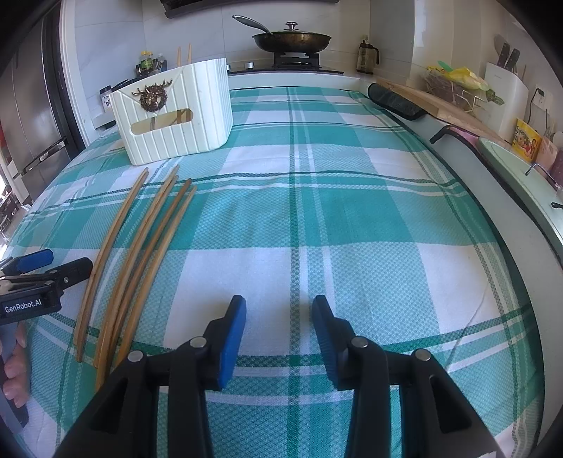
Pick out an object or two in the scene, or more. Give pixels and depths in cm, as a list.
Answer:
- chopsticks (134, 245): 15.2 cm

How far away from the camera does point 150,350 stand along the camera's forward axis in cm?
10.4

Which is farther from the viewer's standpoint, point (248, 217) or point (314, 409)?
point (248, 217)

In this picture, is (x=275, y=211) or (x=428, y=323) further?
(x=275, y=211)

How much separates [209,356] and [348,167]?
0.222 meters

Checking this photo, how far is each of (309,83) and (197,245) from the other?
0.625m

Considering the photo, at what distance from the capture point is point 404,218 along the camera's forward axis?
0.167 meters

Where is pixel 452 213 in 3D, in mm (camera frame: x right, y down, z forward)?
(181, -31, 169)

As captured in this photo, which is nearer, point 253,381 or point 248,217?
point 253,381

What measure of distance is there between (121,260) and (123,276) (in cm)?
2.2

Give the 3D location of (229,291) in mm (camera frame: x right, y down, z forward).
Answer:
(-30, 30, 132)

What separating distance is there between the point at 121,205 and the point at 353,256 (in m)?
0.231

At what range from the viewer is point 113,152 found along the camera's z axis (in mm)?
320

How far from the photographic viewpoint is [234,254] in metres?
0.150

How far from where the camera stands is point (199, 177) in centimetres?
22.0

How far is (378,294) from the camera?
0.126 meters

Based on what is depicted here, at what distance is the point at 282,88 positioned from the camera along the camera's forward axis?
514mm

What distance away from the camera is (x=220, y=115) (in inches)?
9.33
